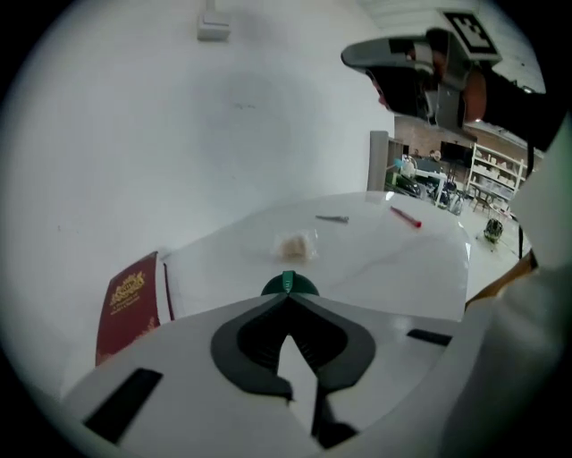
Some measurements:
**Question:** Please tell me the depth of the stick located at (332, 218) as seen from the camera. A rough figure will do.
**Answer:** Estimated at 35 centimeters.

